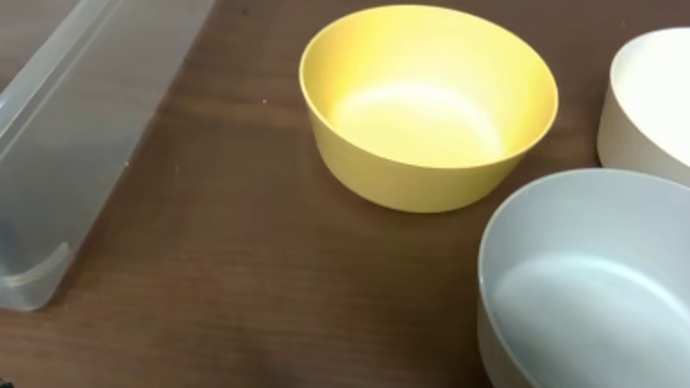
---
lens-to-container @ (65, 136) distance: 20 cm
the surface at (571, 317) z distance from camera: 25 cm
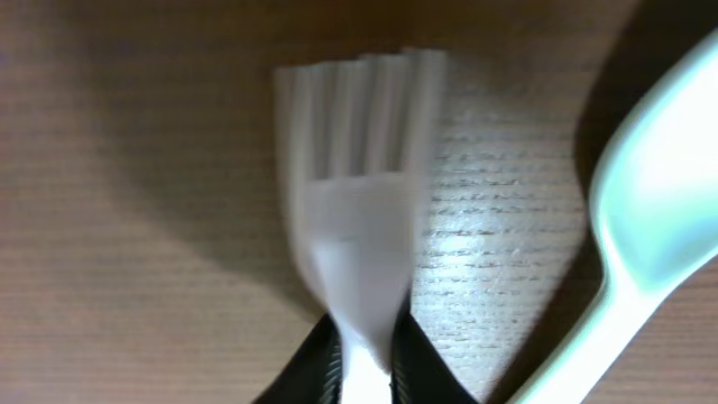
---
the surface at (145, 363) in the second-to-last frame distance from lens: 22 cm
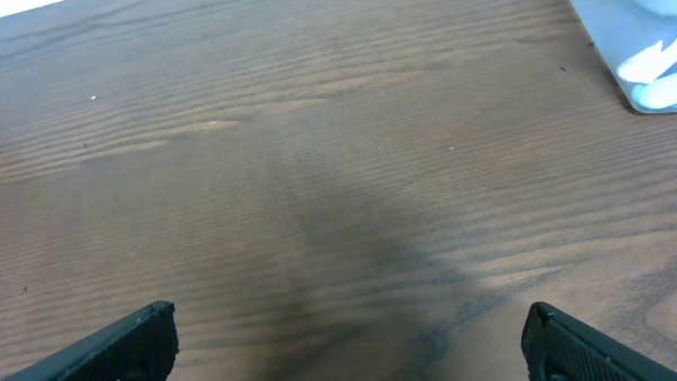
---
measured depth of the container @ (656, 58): 24 cm
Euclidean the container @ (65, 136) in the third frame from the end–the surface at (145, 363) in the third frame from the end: 9 cm
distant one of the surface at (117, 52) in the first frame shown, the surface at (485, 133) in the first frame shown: the surface at (485, 133) in the first frame shown
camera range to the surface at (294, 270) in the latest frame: 22 cm
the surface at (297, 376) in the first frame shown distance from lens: 22 cm
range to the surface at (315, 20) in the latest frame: 37 cm
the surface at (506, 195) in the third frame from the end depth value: 29 cm
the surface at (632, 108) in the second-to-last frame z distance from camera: 6 cm
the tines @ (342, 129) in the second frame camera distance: 6 cm
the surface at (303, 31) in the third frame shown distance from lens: 36 cm
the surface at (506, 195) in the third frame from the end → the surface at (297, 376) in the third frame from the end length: 14 cm
